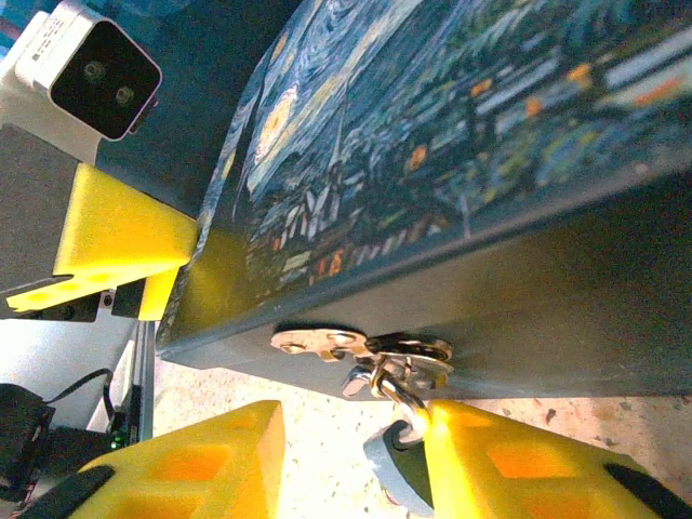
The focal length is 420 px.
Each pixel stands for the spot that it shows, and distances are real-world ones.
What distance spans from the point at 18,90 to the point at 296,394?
0.174 m

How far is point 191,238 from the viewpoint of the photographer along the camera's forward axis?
0.464 ft

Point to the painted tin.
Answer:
(433, 119)

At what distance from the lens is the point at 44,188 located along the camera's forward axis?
126 mm

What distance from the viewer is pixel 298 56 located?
0.124m

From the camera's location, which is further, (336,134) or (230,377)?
(230,377)

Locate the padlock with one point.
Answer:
[391,476]

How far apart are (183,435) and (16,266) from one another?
0.089 m

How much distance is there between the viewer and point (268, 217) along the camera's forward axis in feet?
0.298

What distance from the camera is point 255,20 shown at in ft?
2.004

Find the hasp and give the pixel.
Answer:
(324,344)

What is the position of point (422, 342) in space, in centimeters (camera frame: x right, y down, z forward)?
(1.3, 1.4, 7.4)

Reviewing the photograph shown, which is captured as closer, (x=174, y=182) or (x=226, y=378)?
(x=226, y=378)

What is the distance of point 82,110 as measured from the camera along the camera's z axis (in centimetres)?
18.1

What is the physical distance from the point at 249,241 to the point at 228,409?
19.4 cm

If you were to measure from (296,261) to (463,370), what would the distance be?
0.046 m

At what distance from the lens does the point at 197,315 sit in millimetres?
108

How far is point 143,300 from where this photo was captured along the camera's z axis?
199 mm

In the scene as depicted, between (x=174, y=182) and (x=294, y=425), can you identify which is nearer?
(x=294, y=425)

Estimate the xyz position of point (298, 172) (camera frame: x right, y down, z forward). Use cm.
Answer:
(-1.0, -1.9, 8.7)
